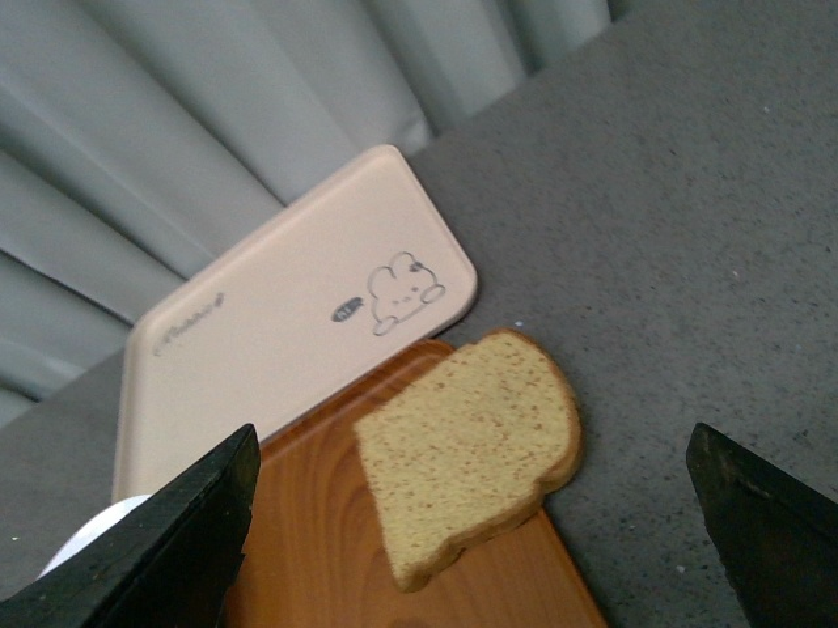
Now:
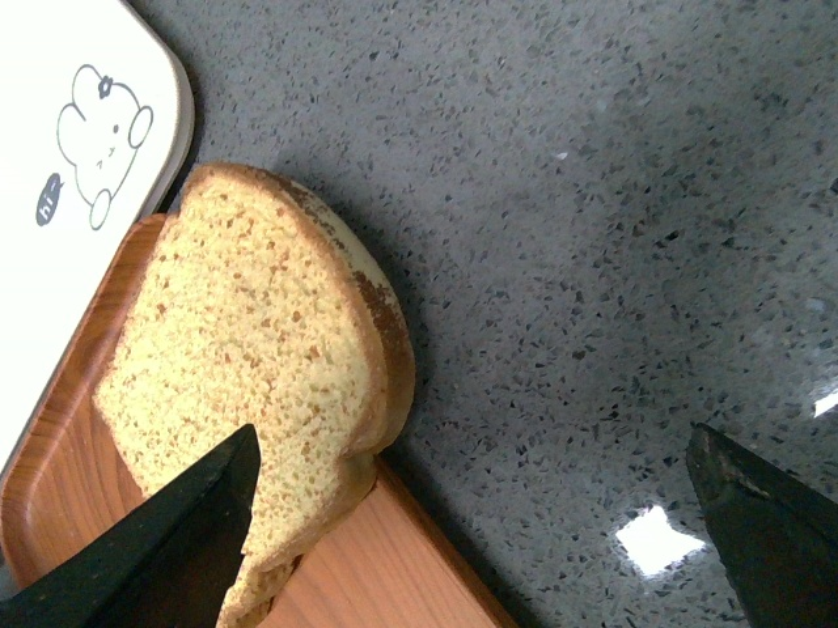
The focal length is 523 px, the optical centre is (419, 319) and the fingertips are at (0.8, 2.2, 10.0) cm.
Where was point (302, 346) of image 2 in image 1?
[532, 422]
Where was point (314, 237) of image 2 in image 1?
[558, 375]
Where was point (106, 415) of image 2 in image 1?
[360, 435]
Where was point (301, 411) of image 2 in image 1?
[521, 453]
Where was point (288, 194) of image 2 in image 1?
[547, 353]
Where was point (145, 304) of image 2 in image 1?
[429, 380]
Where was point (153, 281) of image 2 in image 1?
[441, 371]
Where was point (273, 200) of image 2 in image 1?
[539, 353]
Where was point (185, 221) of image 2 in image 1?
[479, 348]
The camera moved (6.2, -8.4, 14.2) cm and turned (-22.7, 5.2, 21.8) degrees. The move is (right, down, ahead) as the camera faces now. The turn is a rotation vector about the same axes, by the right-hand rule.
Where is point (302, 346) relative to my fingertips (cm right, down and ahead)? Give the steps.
Same point in image 1: (532, 422)
Lens distortion: small
Corrected for the turn = (532, 422) rotated by (22.7, -5.2, -21.8) degrees = (476, 176)
Shift in x = 476 - 302 = 174 px
Pixels from centre = 476 - 419 = 57 px
Depth = (focal length * move right - pixels from centre * move ahead) / shift = (523 * 6.2 - 57 * 14.2) / 174 = (3242.6 - 809.4) / 174 = 2433.2 / 174 = 14.0 cm
Right of the camera = (x - centre x) * depth / focal length = (302 - 419) * 14.0 / 523 = -3.1 cm
Down from the camera = (y - centre y) * depth / focal length = (346 - 319) * 14.0 / 523 = 0.7 cm
From the fingertips = (right, down, depth) - fingertips = (-3.1, 0.7, 14.0) - (0.8, 2.2, 10.0) = (-3.9, -1.5, 4.0) cm
Between the fingers? no
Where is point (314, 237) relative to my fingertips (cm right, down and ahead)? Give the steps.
Same point in image 1: (558, 375)
Lens distortion: small
Corrected for the turn = (558, 375) rotated by (22.7, -5.2, -21.8) degrees = (486, 119)
Shift in x = 486 - 314 = 172 px
Pixels from centre = 486 - 419 = 67 px
Depth = (focal length * move right - pixels from centre * move ahead) / shift = (523 * 6.2 - 67 * 14.2) / 172 = (3242.6 - 951.4) / 172 = 2291.2 / 172 = 13.3 cm
Right of the camera = (x - centre x) * depth / focal length = (314 - 419) * 13.3 / 523 = -2.7 cm
Down from the camera = (y - centre y) * depth / focal length = (237 - 319) * 13.3 / 523 = -2.1 cm
From the fingertips = (right, down, depth) - fingertips = (-2.7, -2.1, 13.3) - (0.8, 2.2, 10.0) = (-3.5, -4.3, 3.3) cm
Between the fingers? no
